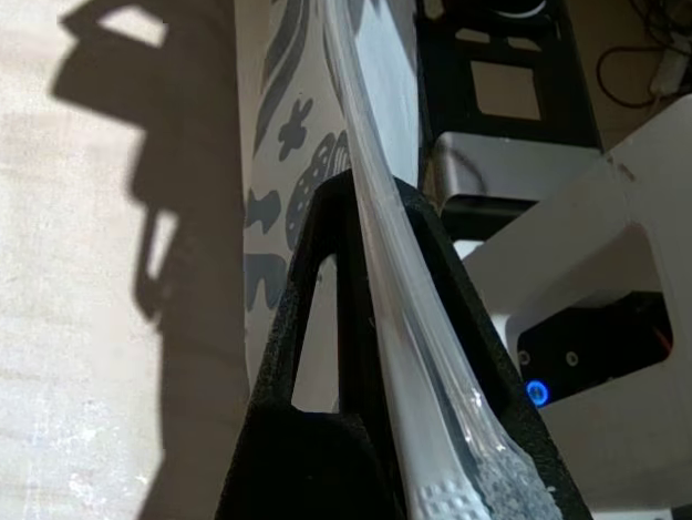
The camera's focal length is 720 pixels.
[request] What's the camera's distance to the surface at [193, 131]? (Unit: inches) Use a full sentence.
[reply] Seen from the camera, the surface at [193, 131] lies at a depth of 10.4 in.
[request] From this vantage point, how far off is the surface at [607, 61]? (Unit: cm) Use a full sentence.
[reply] Along the camera's viewing axis, the surface at [607, 61] is 148.1 cm out.
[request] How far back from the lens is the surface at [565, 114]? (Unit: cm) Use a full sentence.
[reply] The z-distance from the camera to the surface at [565, 114] is 57.7 cm.
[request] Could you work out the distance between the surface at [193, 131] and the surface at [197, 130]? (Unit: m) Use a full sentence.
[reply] Between the surface at [193, 131] and the surface at [197, 130], the distance is 0.002 m.
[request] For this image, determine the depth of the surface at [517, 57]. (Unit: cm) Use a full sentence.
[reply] The camera is separated from the surface at [517, 57] by 58.9 cm.
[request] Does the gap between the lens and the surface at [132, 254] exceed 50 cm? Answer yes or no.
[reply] No.
